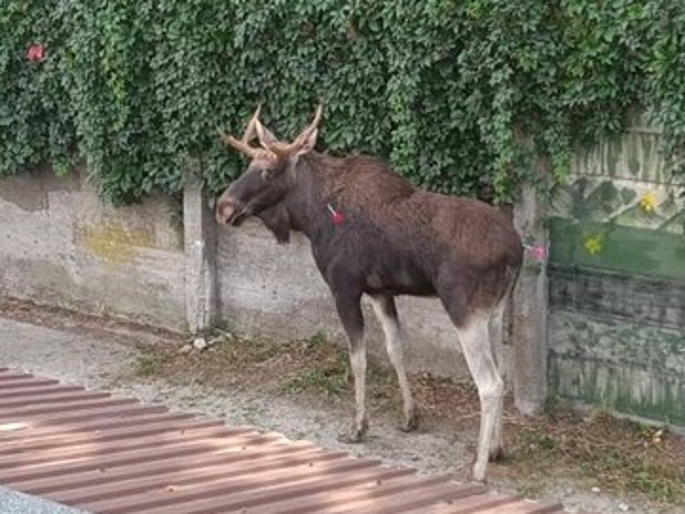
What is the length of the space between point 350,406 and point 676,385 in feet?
8.27

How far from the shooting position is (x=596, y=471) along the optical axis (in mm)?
9333

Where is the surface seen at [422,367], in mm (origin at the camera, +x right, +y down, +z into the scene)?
(617, 853, 11364)

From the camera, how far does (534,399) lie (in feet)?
34.2

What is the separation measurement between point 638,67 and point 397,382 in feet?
10.8

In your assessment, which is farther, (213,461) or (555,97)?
(555,97)

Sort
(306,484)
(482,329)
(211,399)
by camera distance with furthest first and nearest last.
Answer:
(211,399) > (482,329) > (306,484)

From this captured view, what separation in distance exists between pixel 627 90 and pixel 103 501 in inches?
204

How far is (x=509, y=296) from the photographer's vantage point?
9.95 metres

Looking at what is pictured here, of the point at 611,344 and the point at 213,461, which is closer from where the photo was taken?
the point at 213,461

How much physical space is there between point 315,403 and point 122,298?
3.25 m

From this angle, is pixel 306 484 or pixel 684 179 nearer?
pixel 306 484

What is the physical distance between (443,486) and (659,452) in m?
3.26

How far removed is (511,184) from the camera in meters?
10.2

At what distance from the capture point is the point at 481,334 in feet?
29.7

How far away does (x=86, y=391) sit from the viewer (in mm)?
8693

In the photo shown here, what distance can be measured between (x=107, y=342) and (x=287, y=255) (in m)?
2.03

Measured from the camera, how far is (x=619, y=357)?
9.98 metres

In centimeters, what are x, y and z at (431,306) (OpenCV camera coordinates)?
(68, 38, 1123)

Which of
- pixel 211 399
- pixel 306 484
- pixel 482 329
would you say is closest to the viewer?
pixel 306 484

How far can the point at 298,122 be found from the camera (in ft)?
37.7

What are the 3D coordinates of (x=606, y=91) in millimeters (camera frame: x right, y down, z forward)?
(1720, -1078, 9505)

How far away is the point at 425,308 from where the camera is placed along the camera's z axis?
444 inches
